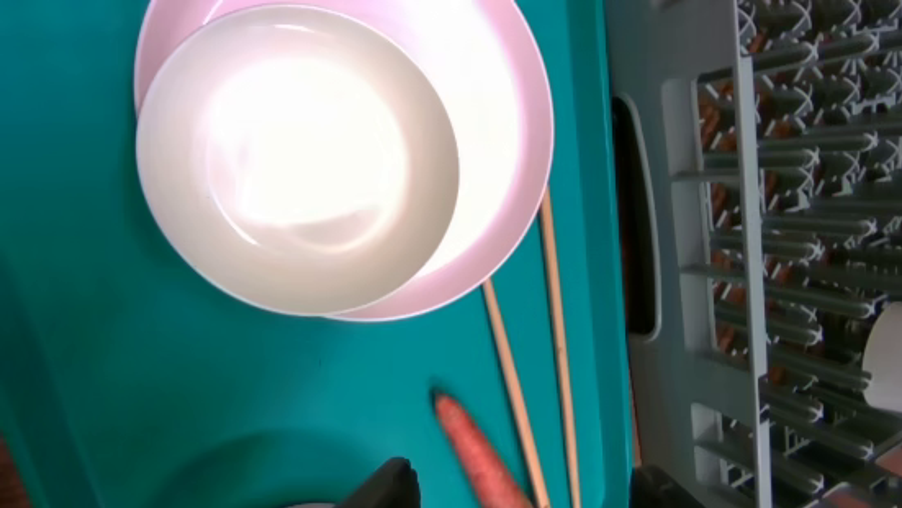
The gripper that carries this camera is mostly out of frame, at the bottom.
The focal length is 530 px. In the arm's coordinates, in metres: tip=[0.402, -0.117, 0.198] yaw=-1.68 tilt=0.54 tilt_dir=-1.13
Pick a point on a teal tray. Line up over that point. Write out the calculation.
Teal tray: at (202, 410)
Spot straight below the gripper: (352, 307)
Error right in the picture ≈ -0.067 m
Error up in the picture ≈ -0.051 m
Picture right, in the arm's axes = (cos(yaw), sin(yaw)) = (cos(-1.68), sin(-1.68)) = (-0.109, -0.994)
Picture up, in the arm's axes = (-sin(yaw), cos(yaw)) = (0.994, -0.109)
Move = error right · picture right + error up · picture up = -0.067 · (-0.109, -0.994) + (-0.051) · (0.994, -0.109) = (-0.043, 0.072) m
Goal = tip + move = (0.402, -0.117) + (-0.043, 0.072) = (0.359, -0.045) m
Length of the move = √((-0.043)² + 0.072²) = 0.084 m
Lined up already (within 0.02 m)? 0.084 ≥ 0.02, so no
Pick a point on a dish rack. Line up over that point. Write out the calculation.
Dish rack: at (750, 194)
Spot straight below the gripper: (352, 307)
Error right in the picture ≈ 0.174 m
Error up in the picture ≈ 0.052 m
Picture right, in the arm's axes = (cos(yaw), sin(yaw)) = (cos(-1.68), sin(-1.68)) = (-0.109, -0.994)
Picture up, in the arm's axes = (-sin(yaw), cos(yaw)) = (0.994, -0.109)
Move = error right · picture right + error up · picture up = 0.174 · (-0.109, -0.994) + 0.052 · (0.994, -0.109) = (0.033, -0.179) m
Goal = tip + move = (0.402, -0.117) + (0.033, -0.179) = (0.435, -0.296) m
Length of the move = √(0.033² + (-0.179)²) = 0.182 m
Lined up already (within 0.02 m)? 0.182 ≥ 0.02, so no
